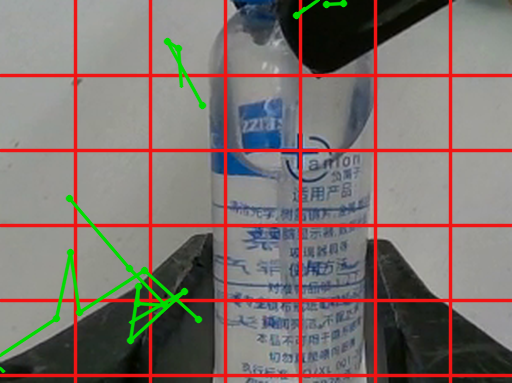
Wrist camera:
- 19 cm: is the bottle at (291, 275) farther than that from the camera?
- No.
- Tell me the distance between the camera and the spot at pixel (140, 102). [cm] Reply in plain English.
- It's roughly 43.2 cm from the lens.
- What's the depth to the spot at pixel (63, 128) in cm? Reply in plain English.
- 42.9 cm or so.
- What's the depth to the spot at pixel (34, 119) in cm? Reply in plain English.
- Around 43.5 cm.
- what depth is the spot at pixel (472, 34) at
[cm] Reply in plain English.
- Roughly 42.9 cm.
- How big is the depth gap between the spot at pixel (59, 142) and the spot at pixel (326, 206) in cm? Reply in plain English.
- Approximately 29.9 cm.
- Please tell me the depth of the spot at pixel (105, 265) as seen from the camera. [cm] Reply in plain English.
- Roughly 38.5 cm from the viewpoint.
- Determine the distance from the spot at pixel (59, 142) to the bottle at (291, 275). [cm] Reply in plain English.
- Around 32.8 cm.
